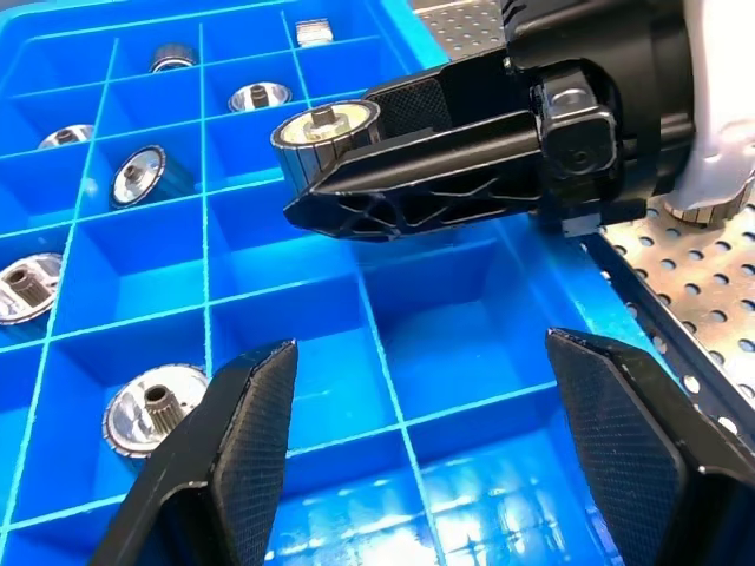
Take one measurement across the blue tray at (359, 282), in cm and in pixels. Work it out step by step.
Actual size ≈ 18.3 cm
Endpoints: (61, 282), (605, 282)
Size in the image = 605 - 61 = 544 px
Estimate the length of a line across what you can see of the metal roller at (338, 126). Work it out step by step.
Actual size ≈ 3.5 cm
Endpoints: (280, 165), (374, 103)
Size in the image = √((374 - 280)² + (165 - 103)²) = 113 px
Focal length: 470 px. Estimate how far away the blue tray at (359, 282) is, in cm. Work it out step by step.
Depth = focal length × actual size / size in the image = 470 × 18.3 / 544 = 15.8 cm
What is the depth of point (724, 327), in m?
0.19
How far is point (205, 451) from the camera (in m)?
0.06
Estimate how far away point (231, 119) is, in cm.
22.3
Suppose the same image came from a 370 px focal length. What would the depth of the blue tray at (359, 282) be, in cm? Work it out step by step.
Depth = focal length × actual size / size in the image = 370 × 18.3 / 544 = 12.4 cm
